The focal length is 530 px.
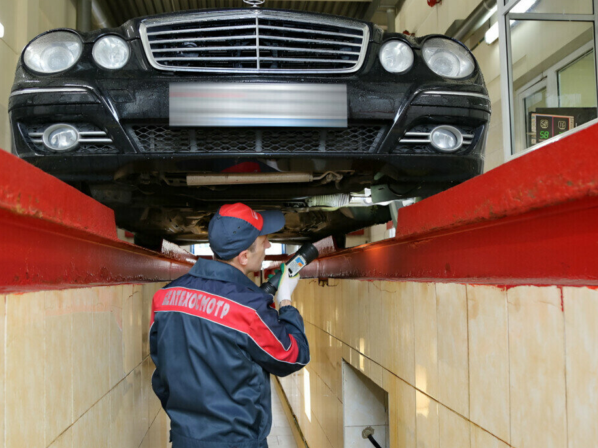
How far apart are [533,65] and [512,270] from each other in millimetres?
4302

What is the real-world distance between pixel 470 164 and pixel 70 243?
1.54m

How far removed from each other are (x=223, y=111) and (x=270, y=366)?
36.5 inches

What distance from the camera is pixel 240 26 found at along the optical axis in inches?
79.5

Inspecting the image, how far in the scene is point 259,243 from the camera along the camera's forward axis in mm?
2214

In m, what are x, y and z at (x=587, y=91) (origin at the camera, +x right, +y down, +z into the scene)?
(2.30, -1.06, 4.36)

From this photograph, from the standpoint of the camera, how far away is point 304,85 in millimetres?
1974

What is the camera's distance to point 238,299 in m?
1.74

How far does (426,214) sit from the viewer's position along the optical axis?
182 cm

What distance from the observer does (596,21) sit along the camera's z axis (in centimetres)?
413

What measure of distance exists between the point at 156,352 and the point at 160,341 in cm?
9

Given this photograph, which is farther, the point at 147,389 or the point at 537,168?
the point at 147,389

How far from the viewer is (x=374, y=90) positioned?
204cm

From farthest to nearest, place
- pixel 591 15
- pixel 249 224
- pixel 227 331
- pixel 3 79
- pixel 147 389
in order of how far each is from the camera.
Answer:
1. pixel 3 79
2. pixel 591 15
3. pixel 147 389
4. pixel 249 224
5. pixel 227 331

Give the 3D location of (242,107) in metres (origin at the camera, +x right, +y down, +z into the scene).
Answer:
(-0.21, -0.43, 1.93)

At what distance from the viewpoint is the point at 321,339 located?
3.83 meters

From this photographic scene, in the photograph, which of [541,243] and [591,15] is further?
[591,15]

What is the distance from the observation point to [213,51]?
2037 mm

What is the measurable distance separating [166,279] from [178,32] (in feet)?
7.20

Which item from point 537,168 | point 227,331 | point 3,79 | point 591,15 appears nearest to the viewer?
point 537,168

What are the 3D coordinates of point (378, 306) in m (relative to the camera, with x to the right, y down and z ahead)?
(0.32, 0.33, 2.11)

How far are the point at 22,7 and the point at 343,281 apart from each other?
4986mm

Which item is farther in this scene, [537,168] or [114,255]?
[114,255]
